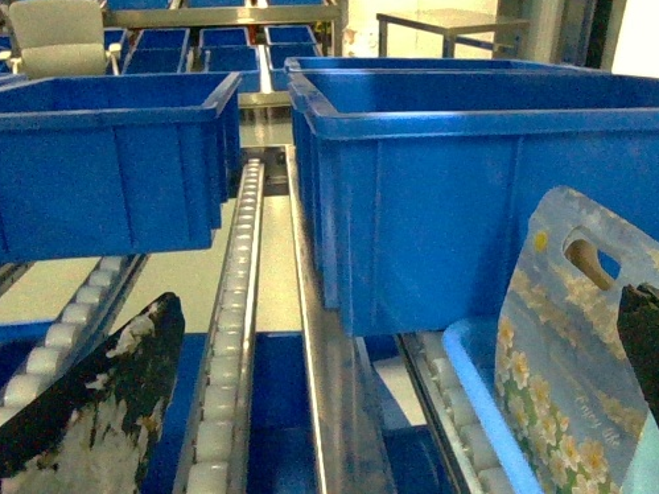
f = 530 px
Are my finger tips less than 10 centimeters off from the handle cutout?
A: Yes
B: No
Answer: B
